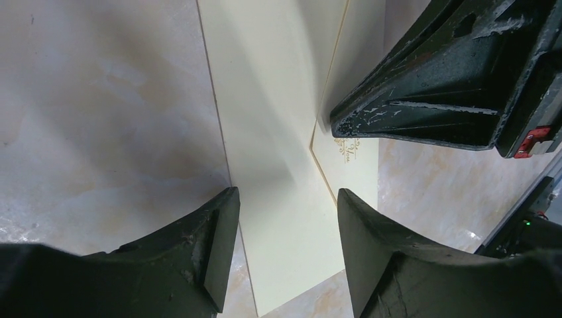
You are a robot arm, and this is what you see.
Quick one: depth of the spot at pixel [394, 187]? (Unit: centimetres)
23.2 centimetres.

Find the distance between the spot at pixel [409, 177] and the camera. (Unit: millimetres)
240 millimetres.

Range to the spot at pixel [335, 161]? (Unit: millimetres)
185 millimetres.

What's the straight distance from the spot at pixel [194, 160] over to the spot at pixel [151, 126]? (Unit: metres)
0.025 metres.

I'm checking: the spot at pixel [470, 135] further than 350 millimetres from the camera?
Nope.

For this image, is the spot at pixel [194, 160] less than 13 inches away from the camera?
Yep.

